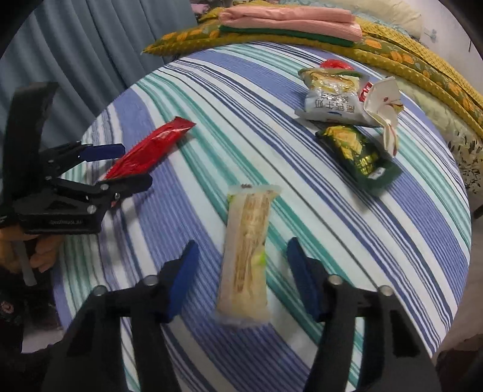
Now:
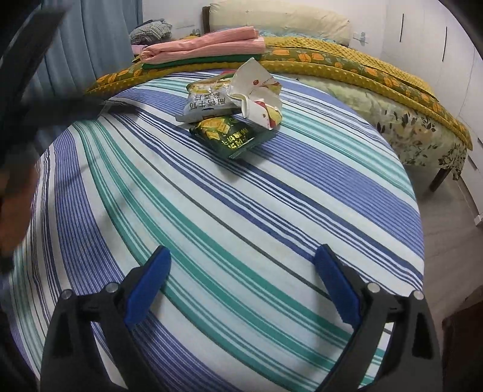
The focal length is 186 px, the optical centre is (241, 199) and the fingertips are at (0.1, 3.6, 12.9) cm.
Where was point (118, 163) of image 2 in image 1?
[224, 152]
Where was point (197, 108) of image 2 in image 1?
[323, 108]
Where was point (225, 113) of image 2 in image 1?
[350, 123]
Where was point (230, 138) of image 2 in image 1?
[362, 161]
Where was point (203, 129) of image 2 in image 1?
[336, 142]
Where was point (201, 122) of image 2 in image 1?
[330, 128]
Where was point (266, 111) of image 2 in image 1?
[394, 138]
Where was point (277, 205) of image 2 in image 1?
[392, 244]
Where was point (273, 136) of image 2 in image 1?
[398, 170]
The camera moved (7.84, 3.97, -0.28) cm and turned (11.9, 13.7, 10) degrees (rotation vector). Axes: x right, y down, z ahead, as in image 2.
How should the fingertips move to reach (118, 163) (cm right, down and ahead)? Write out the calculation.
Same point in image 1: (224, 152)
Lens distortion: too large to triangulate
Depth ≈ 17.6 cm
Right of the camera ≈ -14.1 cm
Down from the camera ≈ -4.1 cm
From the fingertips = (right, down, depth) - fingertips = (-14.1, -4.1, 17.6) - (0.1, 3.6, 12.9) = (-14.2, -7.7, 4.7) cm
Between the fingers? no
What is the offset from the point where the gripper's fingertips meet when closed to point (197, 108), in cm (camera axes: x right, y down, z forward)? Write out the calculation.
Same point in image 1: (323, 108)
Lens distortion: too large to triangulate
Depth ≈ 19.3 cm
Right of the camera ≈ -5.1 cm
Down from the camera ≈ -10.6 cm
From the fingertips = (right, down, depth) - fingertips = (-5.1, -10.6, 19.3) - (0.1, 3.6, 12.9) = (-5.2, -14.2, 6.4) cm
Between the fingers? no
